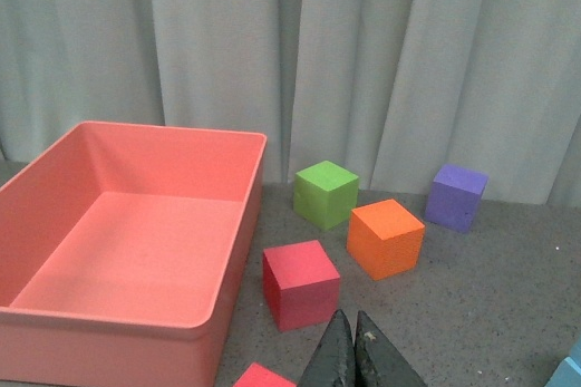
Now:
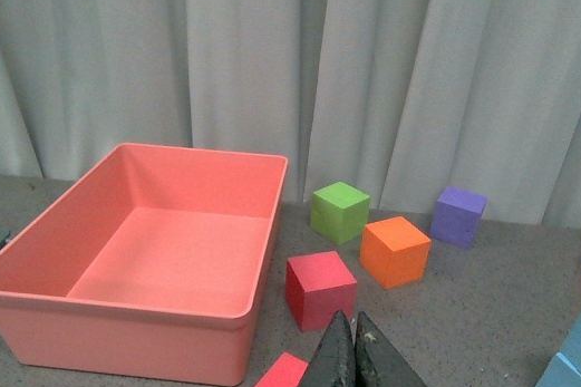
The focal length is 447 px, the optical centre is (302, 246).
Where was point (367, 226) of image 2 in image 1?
[354, 211]
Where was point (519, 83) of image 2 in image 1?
[524, 47]
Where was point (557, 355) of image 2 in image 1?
[566, 360]
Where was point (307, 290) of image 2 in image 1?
[283, 287]
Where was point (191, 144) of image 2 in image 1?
[162, 120]
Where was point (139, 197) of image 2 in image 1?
[106, 181]
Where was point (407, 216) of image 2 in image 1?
[400, 198]
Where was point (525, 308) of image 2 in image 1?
[529, 299]
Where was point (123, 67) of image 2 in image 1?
[81, 35]
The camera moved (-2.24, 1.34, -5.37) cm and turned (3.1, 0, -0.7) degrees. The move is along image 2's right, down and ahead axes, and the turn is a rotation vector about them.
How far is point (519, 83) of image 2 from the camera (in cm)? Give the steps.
Match in image 1: (524, 47)
Lens distortion: small
Corrected for the turn = (524, 47) rotated by (-3.1, 0, 0.7) degrees = (521, 78)
Shift in y = 78 - 83 = -5 px, too small to triangulate
Estimated depth ~ 59.9 cm
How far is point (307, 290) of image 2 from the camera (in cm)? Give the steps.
Match in image 1: (283, 287)
Lens distortion: small
Corrected for the turn = (283, 287) rotated by (-3.1, 0, 0.7) degrees = (282, 311)
Shift in x = 282 - 307 = -25 px
Pixels from centre = 282 - 302 = -20 px
Depth = (focal length * move right - pixels from centre * move ahead) / shift = (447 * (-2.24) - (-20) * (-5.37)) / (-25) = (-1001.28 - 107.4) / (-25) = -1108.68 / (-25) = 44.3 cm
